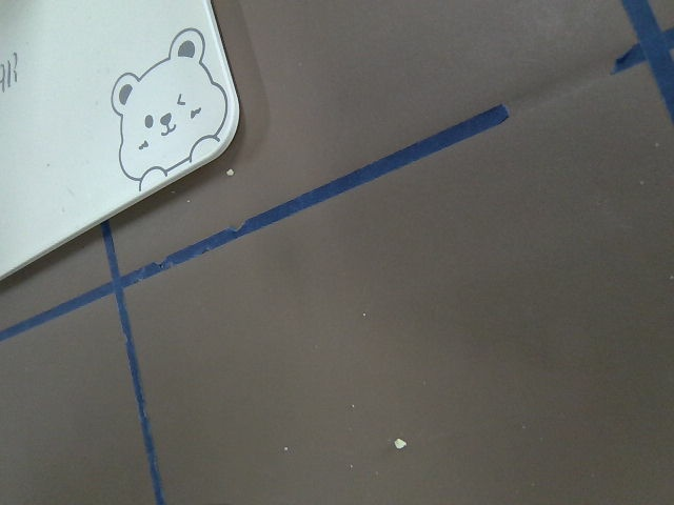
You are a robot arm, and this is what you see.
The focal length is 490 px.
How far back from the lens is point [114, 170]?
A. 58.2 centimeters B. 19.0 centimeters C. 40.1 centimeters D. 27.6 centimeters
C. 40.1 centimeters
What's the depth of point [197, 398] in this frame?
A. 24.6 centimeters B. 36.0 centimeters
B. 36.0 centimeters
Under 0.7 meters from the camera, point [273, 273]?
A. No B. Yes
B. Yes
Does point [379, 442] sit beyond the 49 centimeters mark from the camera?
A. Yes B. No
B. No
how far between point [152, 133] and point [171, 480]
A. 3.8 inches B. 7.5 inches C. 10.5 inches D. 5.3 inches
C. 10.5 inches
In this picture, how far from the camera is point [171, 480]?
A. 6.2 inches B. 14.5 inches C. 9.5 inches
B. 14.5 inches
